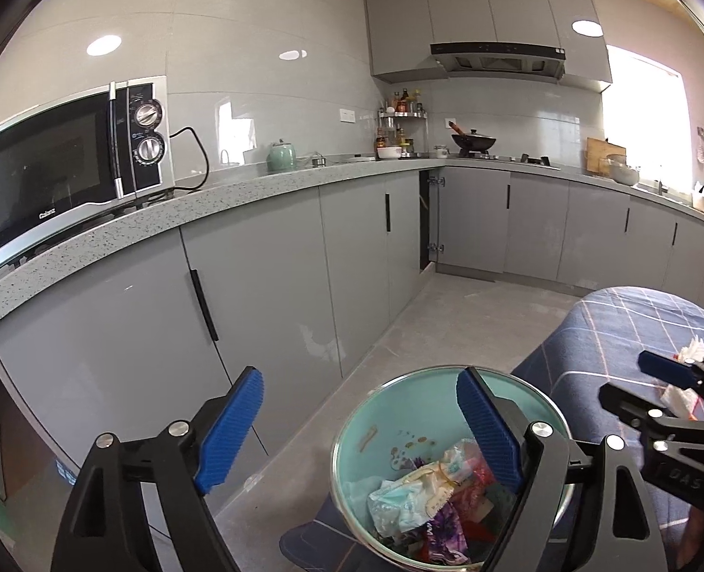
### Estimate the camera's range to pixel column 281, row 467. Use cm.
roughly 73.3 cm

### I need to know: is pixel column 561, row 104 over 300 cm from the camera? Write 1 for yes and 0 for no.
0

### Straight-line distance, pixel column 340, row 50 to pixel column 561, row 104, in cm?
roughly 164.1 cm

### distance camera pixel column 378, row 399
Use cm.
roughly 28.0 cm

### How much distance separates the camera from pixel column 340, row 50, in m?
roughly 1.432 m

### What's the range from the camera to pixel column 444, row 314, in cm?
roughly 148.5 cm

